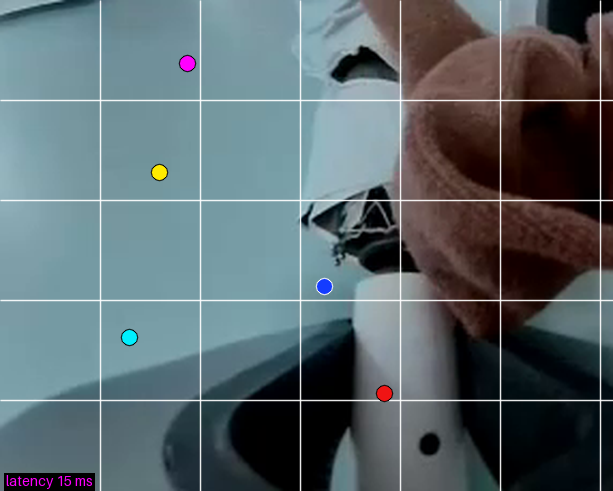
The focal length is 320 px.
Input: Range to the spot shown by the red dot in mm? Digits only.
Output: 71
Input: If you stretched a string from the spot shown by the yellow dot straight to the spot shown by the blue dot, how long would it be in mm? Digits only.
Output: 113
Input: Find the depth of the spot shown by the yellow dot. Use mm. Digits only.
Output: 179
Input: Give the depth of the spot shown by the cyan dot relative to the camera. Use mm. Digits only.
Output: 135
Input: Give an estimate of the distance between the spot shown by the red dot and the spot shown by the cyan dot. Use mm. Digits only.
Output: 109
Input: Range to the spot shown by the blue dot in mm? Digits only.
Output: 134
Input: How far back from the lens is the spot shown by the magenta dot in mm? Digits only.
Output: 237
